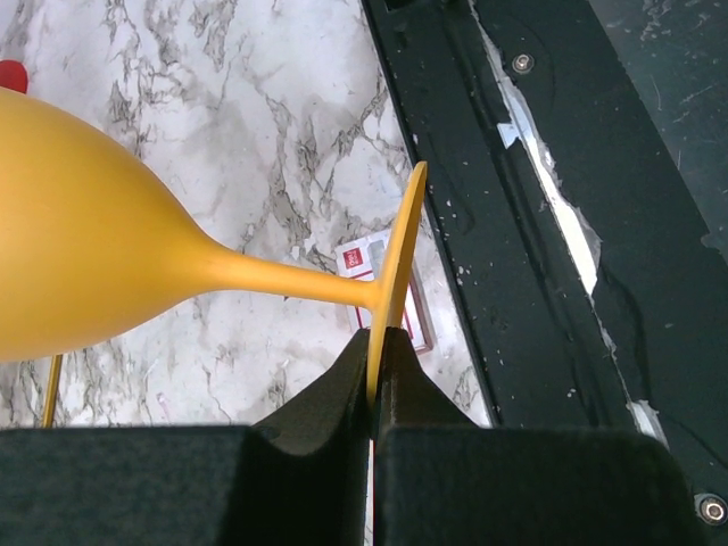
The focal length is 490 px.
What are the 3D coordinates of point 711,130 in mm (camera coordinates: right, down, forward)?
(173, -71, 231)

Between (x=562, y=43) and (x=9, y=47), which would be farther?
(x=9, y=47)

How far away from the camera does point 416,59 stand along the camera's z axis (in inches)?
12.08

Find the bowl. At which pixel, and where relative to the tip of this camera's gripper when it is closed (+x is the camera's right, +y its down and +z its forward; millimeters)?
(19, 250), offset (-82, -26, -32)

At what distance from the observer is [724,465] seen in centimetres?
19.7

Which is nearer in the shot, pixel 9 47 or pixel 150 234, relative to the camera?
pixel 150 234

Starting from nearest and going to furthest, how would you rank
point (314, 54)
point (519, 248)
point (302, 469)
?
point (302, 469)
point (519, 248)
point (314, 54)

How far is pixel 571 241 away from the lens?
244 millimetres

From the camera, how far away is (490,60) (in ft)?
0.936

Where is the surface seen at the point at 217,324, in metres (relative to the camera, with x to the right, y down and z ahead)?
(-0.090, 0.032, 0.313)

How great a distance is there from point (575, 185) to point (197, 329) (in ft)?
0.785

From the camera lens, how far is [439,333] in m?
0.261

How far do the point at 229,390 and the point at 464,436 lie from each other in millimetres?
285

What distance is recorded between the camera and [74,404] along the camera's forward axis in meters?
0.340

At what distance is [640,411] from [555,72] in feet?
0.607

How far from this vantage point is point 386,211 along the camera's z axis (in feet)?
0.949

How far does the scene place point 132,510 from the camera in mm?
31

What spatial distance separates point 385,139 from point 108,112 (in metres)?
0.238
